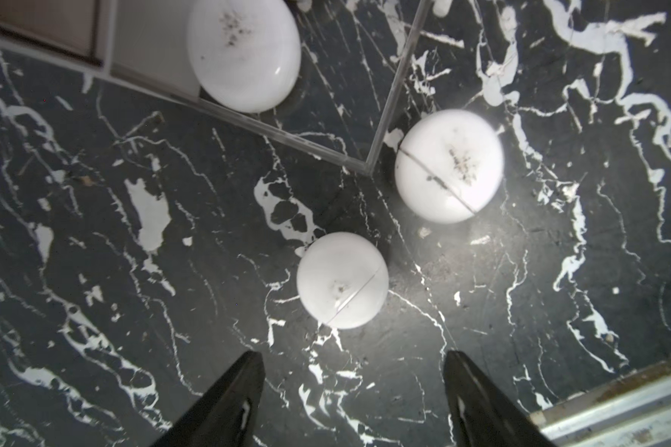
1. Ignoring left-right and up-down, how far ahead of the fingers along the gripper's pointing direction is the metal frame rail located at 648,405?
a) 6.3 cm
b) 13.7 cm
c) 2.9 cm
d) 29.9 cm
c) 2.9 cm
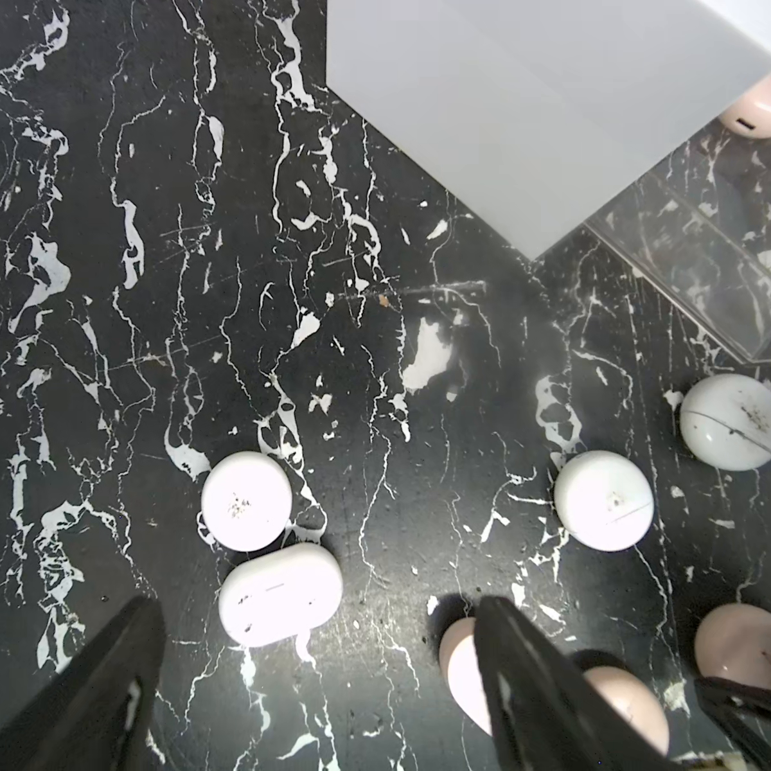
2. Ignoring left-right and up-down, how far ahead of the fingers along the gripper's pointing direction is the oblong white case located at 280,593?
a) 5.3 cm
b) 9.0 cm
b) 9.0 cm
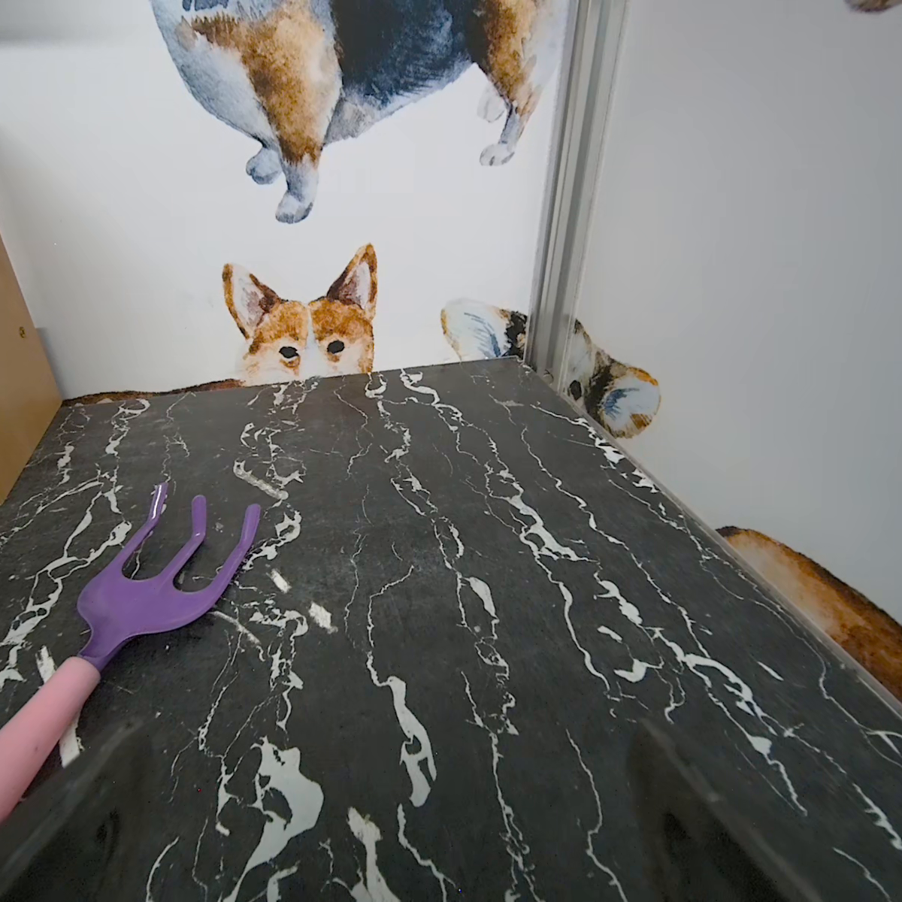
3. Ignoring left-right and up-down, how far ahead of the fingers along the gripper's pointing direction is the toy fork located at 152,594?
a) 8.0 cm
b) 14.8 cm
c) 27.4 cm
b) 14.8 cm
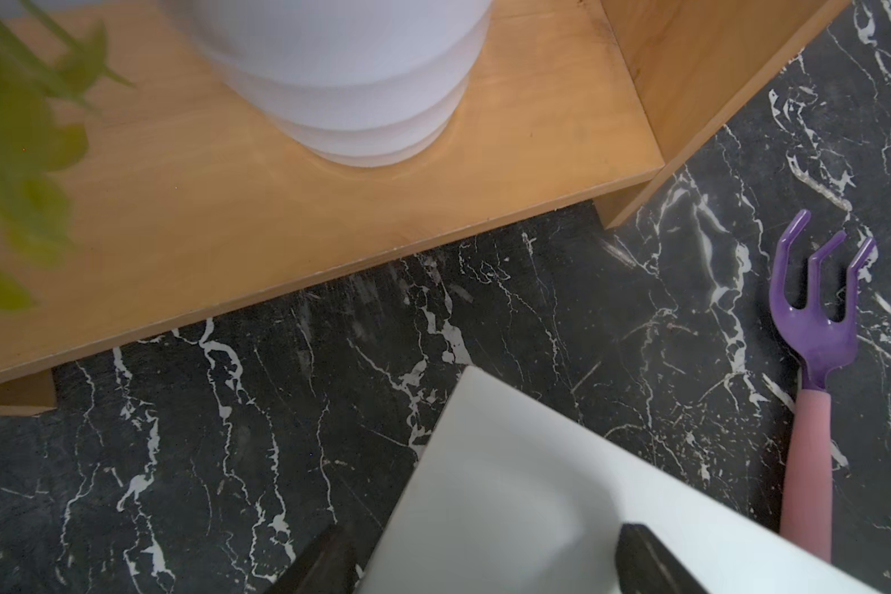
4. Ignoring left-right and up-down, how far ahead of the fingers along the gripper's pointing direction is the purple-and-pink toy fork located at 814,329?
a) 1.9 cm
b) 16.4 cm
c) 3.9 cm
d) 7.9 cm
b) 16.4 cm
